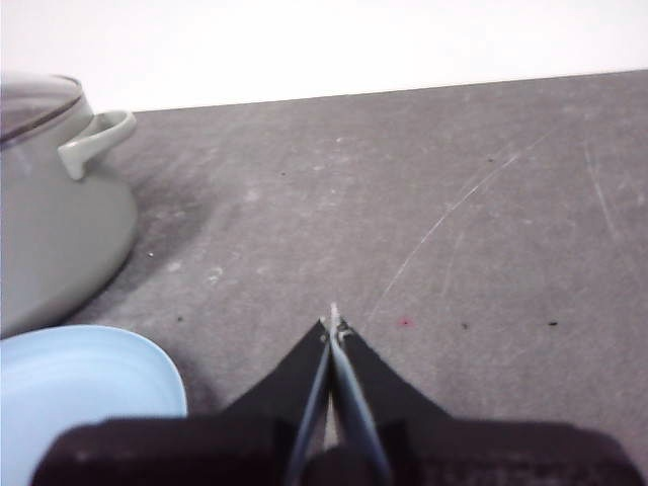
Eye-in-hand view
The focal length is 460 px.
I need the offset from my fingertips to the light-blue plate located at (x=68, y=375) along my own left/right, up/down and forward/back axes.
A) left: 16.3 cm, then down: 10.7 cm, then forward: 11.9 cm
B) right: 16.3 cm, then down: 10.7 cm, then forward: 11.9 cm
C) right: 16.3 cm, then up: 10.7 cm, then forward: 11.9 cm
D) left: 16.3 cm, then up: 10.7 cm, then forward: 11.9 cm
A) left: 16.3 cm, then down: 10.7 cm, then forward: 11.9 cm

